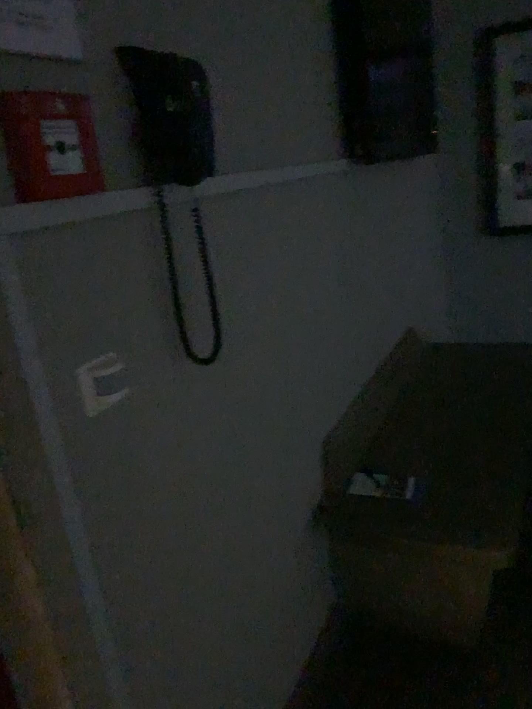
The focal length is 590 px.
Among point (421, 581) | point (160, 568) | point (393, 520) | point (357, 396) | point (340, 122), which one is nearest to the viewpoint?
point (160, 568)

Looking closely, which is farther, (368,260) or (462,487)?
(368,260)

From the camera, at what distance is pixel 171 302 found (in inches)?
42.5

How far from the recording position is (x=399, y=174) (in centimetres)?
302

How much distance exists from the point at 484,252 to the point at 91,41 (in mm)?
3133

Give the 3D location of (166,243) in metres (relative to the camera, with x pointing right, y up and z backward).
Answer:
(-0.17, 0.18, -1.02)

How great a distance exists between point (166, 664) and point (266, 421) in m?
0.62

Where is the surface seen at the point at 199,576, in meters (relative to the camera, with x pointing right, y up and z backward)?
(-0.13, -0.47, -1.21)

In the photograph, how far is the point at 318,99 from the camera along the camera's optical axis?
187cm

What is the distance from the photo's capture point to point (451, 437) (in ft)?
6.65

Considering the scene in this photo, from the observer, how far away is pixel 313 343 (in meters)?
1.85

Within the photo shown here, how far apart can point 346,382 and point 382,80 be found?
1.22 m

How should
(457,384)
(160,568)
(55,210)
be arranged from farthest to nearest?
1. (457,384)
2. (160,568)
3. (55,210)

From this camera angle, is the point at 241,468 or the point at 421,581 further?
the point at 421,581

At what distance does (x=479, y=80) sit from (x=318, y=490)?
8.62 ft

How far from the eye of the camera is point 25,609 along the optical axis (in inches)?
30.9

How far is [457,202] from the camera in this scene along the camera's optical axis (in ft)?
11.7

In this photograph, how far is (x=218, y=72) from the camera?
1292 mm

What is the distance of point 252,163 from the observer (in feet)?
4.77

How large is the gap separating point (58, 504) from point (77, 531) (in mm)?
47

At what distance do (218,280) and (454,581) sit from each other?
46.2 inches

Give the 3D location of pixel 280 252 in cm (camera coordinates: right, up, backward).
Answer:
(4, 26, -161)
